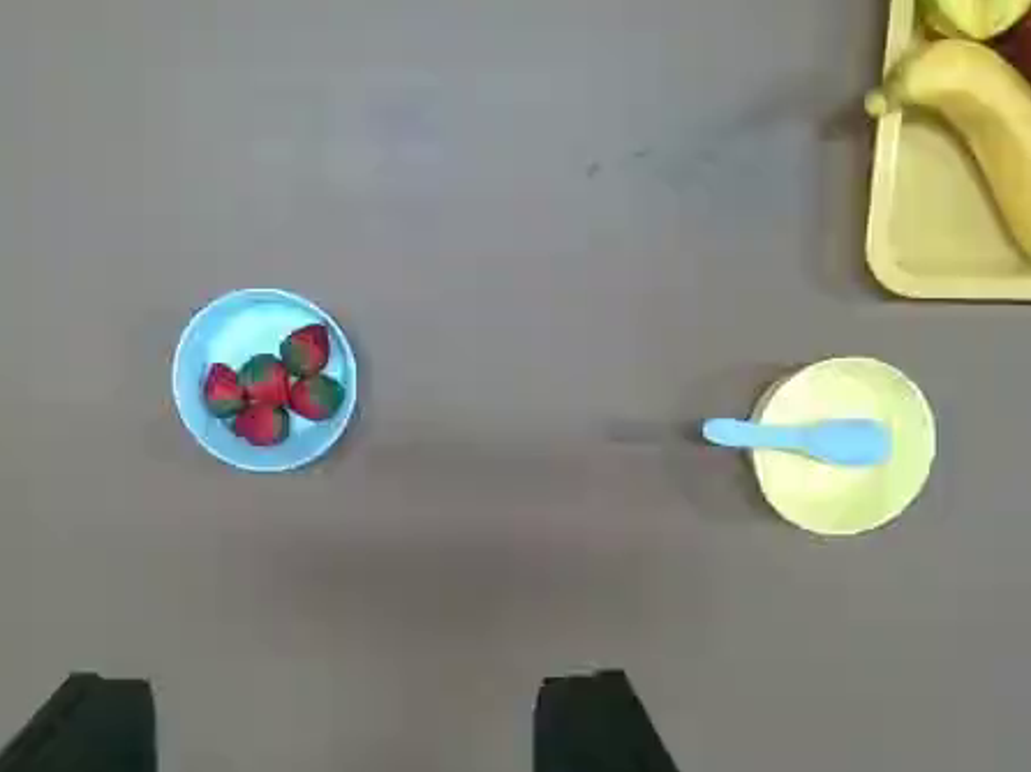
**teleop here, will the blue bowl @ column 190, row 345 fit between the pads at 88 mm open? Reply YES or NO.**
NO

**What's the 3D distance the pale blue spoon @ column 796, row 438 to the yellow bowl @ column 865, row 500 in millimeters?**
around 69 mm

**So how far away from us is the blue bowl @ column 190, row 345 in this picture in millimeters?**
around 585 mm

